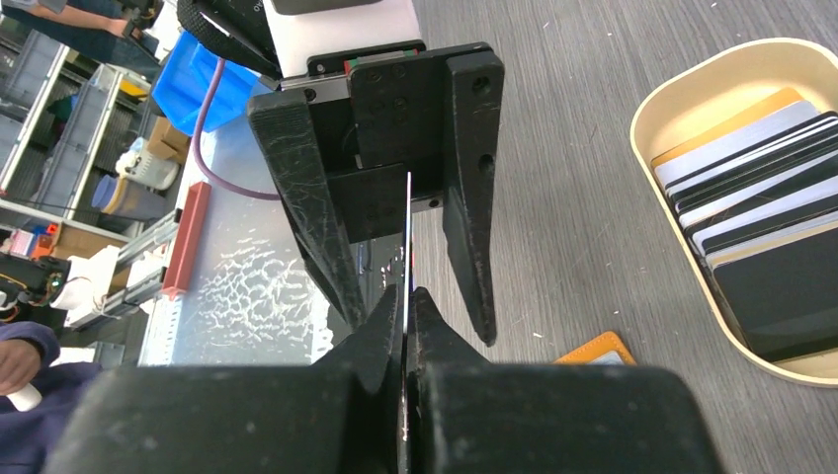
The side-to-side move that centers the gripper on the card at pixel <784, 98> is 0.226 m right.
Counting only the direction the gripper points, the card at pixel <784, 98> is ahead of the jaw tips by 0.147 m.
